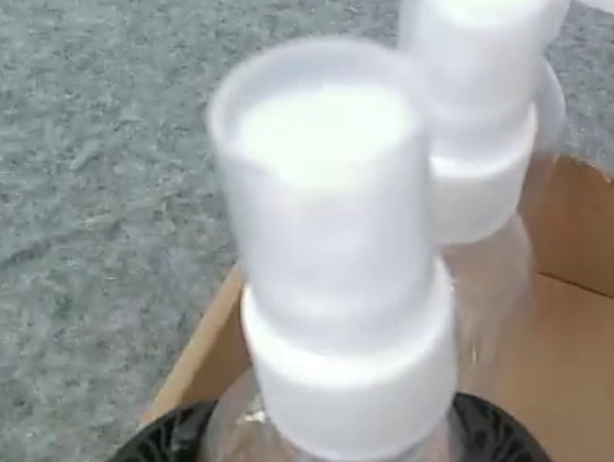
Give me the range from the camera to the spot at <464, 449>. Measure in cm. around 11.4 cm
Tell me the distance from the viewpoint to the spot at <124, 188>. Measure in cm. around 26.6 cm
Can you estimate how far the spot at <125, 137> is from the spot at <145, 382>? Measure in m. around 0.102 m
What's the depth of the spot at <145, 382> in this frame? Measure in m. around 0.221 m
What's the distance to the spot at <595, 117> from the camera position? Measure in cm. around 29.7 cm
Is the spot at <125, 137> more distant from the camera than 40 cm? no
